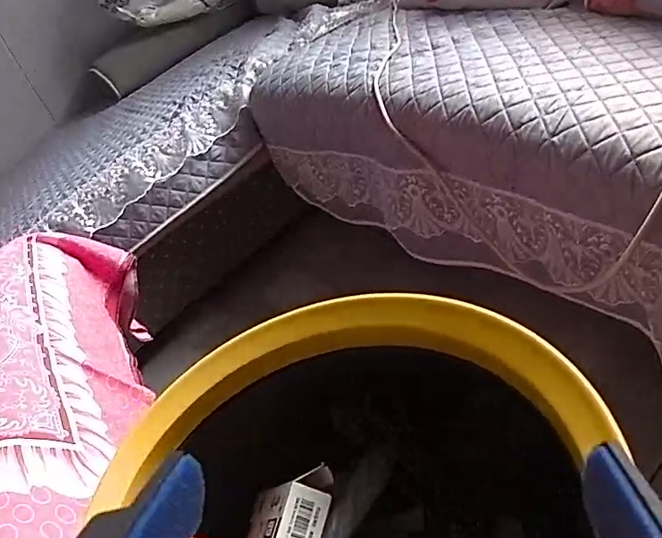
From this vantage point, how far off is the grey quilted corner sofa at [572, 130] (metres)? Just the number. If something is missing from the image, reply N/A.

0.518

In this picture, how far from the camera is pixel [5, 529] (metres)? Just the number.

0.259

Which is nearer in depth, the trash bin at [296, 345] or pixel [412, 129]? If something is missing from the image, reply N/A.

trash bin at [296, 345]

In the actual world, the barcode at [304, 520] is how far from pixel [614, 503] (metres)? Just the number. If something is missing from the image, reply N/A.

0.221

